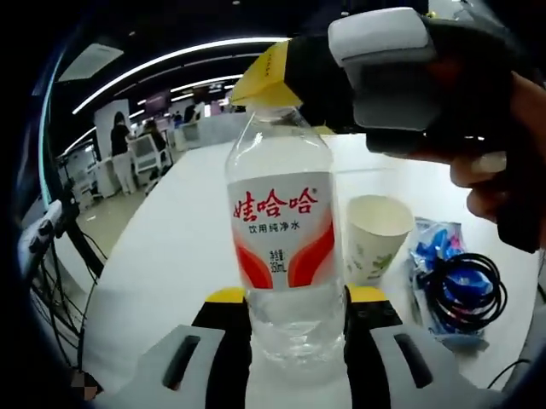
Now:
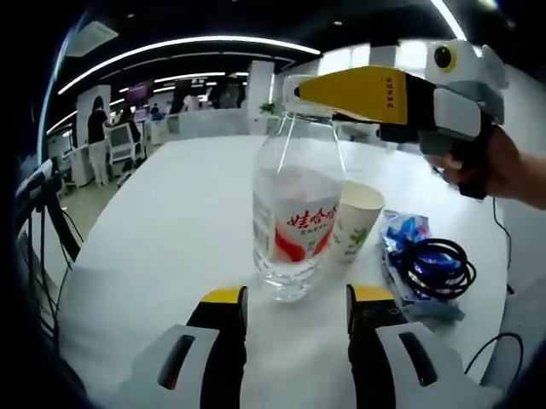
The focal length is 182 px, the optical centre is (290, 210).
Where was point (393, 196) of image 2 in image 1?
[424, 197]
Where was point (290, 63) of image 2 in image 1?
hidden
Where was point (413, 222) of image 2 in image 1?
[445, 234]
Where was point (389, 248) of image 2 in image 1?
[418, 268]
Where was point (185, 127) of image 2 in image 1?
[205, 133]
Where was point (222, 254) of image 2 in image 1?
[236, 279]
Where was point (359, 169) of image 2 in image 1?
[387, 167]
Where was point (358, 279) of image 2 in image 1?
hidden
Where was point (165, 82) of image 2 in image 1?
[182, 90]
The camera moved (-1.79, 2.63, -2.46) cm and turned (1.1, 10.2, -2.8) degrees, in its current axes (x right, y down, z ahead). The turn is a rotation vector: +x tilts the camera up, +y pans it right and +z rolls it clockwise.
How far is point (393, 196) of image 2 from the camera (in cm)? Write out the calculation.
Same point in image 1: (424, 197)
Lens distortion: too large to triangulate
Estimated depth ≈ 41.2 cm
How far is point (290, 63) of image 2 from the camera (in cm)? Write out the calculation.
Same point in image 1: hidden, so can't triangulate
Estimated depth ≈ 402.0 cm
